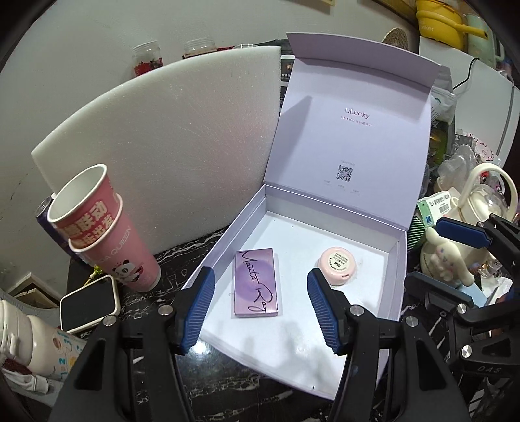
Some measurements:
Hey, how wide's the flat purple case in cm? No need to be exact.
Approximately 5 centimetres.
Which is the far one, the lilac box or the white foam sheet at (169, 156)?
The lilac box.
